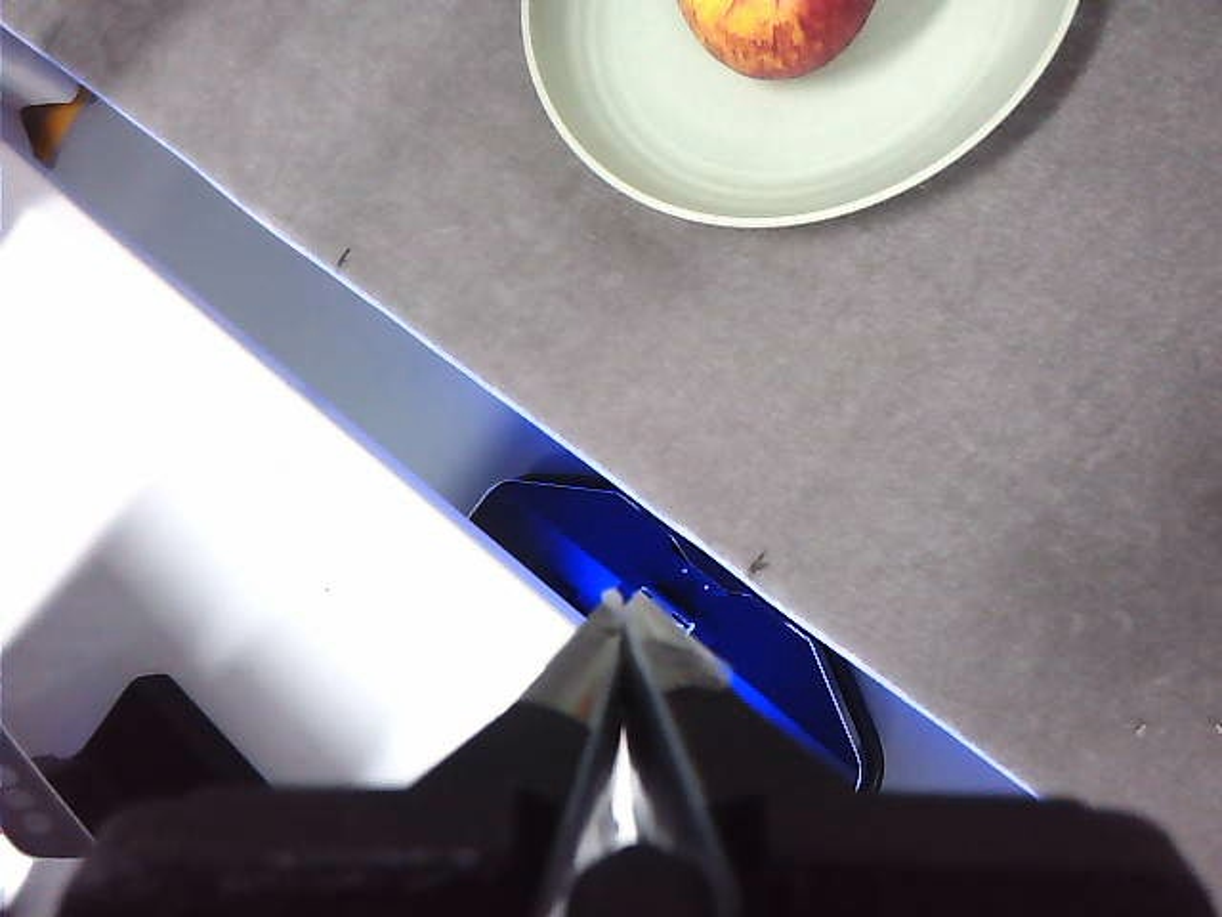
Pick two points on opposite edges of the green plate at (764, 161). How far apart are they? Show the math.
True size ≈ 16.0 cm
Opposite edges: (548, 114), (1007, 114)
Size in pixels = 1007 - 548 = 459 px
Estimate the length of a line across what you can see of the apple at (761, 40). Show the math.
True size ≈ 5.2 cm
Opposite edges: (697, 40), (852, 40)
Size in pixels = 852 - 697 = 155 px
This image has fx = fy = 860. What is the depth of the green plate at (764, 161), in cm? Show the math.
Depth = focal length * true size / size in pixels = 860 * 16.0 / 459 = 30.0 cm
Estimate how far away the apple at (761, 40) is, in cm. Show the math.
Depth = focal length * true size / size in pixels = 860 * 5.2 / 155 = 28.9 cm
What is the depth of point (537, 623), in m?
0.36
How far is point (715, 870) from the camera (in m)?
0.07
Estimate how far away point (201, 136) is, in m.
0.40
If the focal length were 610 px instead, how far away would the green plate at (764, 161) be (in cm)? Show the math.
Depth = focal length * true size / size in pixels = 610 * 16.0 / 459 = 21.3 cm
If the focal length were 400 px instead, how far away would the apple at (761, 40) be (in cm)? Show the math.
Depth = focal length * true size / size in pixels = 400 * 5.2 / 155 = 13.4 cm
